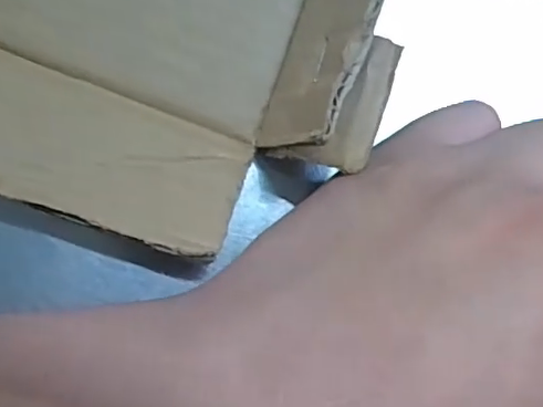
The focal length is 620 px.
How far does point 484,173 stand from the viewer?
0.449 ft

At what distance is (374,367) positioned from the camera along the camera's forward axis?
10.9cm

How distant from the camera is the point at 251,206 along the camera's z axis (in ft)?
0.534

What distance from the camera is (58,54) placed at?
0.161 meters

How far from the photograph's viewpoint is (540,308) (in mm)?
110

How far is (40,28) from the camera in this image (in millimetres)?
161

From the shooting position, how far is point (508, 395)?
107 millimetres

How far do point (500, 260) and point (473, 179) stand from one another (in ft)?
0.085

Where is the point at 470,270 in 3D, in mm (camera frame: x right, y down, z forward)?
(38, 13, 114)

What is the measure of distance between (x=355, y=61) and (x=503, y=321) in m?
0.066

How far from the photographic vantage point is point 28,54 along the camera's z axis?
0.161 meters

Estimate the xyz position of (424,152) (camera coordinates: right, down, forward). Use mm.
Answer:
(37, -12, 148)

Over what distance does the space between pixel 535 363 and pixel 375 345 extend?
0.030 meters

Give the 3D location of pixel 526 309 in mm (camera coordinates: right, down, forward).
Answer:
(48, 20, 110)

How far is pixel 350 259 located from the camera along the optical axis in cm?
12.3
